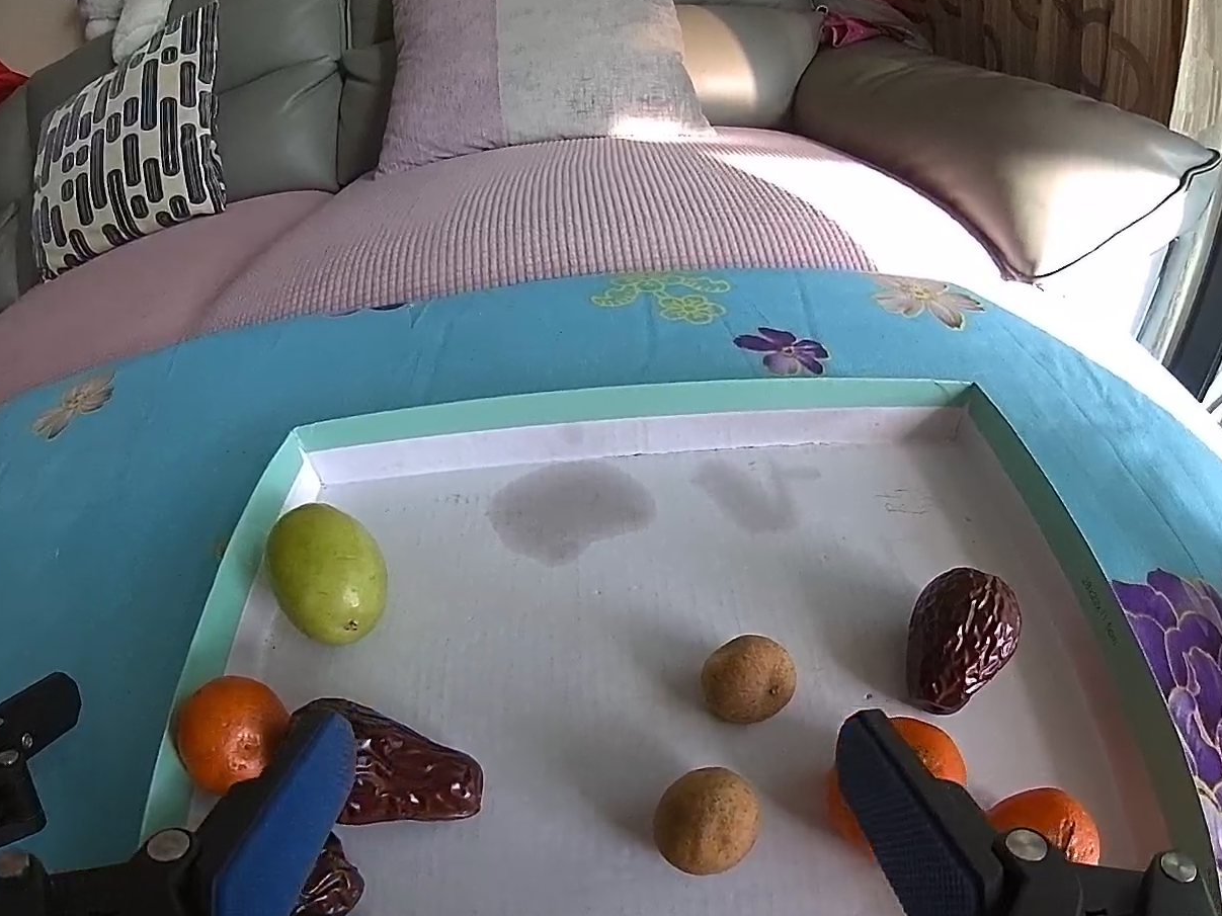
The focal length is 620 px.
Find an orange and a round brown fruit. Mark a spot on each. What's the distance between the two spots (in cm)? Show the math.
Orange: pixel (231, 722), depth ≈ 14.6 cm
Round brown fruit: pixel (748, 680), depth ≈ 15.7 cm
Offset in the image plane ≈ 14.2 cm
Depth offset = 15.7 - 14.6 = 1.1 cm
Distance = √(offset in the image plane² + depth offset²) = √(14.2² + 1.1²) = 14.2 cm
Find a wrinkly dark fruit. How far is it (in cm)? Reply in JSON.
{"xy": [968, 612], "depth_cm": 15.3}
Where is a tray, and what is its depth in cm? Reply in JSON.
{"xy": [574, 544], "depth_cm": 21.8}
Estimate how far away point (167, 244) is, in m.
0.607
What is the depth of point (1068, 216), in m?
0.358
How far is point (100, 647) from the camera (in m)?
0.202
